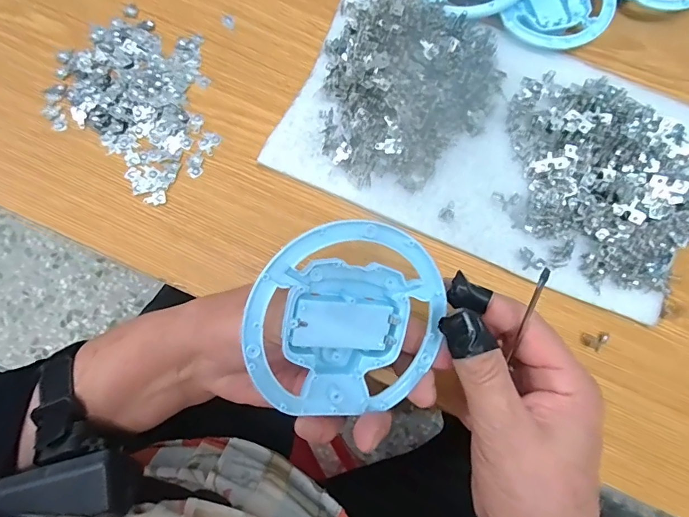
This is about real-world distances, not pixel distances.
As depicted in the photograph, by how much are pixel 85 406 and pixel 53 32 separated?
299 millimetres

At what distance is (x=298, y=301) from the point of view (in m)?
0.207

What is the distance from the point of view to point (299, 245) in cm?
19.5

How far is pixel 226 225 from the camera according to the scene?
0.312 m

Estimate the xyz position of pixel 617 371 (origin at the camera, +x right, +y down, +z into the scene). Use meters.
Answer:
(0.190, 0.079, 0.308)

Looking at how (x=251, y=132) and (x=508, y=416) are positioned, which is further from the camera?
(x=251, y=132)

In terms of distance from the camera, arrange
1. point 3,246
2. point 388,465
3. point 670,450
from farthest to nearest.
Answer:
point 3,246 > point 388,465 > point 670,450

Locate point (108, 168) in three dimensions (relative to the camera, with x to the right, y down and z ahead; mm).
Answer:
(-175, -67, 312)

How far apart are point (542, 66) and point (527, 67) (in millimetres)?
12

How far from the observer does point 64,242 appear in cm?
103.7

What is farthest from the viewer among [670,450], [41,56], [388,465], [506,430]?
[388,465]

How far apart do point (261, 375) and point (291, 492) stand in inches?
7.26

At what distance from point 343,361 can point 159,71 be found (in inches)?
10.50

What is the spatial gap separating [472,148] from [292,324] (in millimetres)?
206

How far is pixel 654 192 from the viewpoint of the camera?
0.306 meters

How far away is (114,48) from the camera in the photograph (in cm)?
33.2

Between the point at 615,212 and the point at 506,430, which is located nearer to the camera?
the point at 506,430

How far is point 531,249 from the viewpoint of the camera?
12.38 inches

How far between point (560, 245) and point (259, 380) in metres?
0.236

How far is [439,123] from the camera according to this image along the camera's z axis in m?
0.325

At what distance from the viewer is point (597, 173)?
0.315 meters

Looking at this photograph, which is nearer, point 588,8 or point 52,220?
point 52,220

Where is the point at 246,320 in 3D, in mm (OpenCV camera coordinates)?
(-45, 28, 195)
